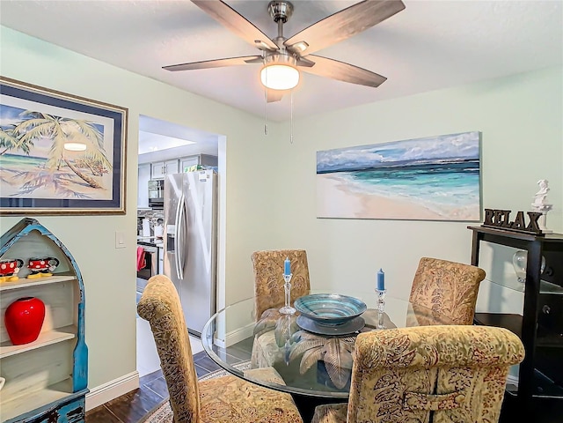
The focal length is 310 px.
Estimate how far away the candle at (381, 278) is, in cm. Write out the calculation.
Edges: (380, 268), (380, 291)
Actual size: about 13.0 cm
Apparent size = 291 - 268 = 23 px
Depth = focal length * actual size / apparent size = 310 * 13.0 / 23 = 175.2 cm
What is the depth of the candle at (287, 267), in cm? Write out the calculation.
Edges: (287, 257), (287, 275)
Actual size: about 11.2 cm
Apparent size = 275 - 257 = 18 px
Depth = focal length * actual size / apparent size = 310 * 11.2 / 18 = 192.9 cm
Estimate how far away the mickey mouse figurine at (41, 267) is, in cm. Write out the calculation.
Edges: (27, 266), (59, 264)
Actual size: about 19.3 cm
Apparent size = sqrt((59 - 27)^2 + (266 - 264)^2) = 32 px
Depth = focal length * actual size / apparent size = 310 * 19.3 / 32 = 187.0 cm
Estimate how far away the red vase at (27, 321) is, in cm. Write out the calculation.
Edges: (24, 297), (24, 344)
Actual size: about 26.9 cm
Apparent size = 344 - 297 = 47 px
Depth = focal length * actual size / apparent size = 310 * 26.9 / 47 = 177.4 cm
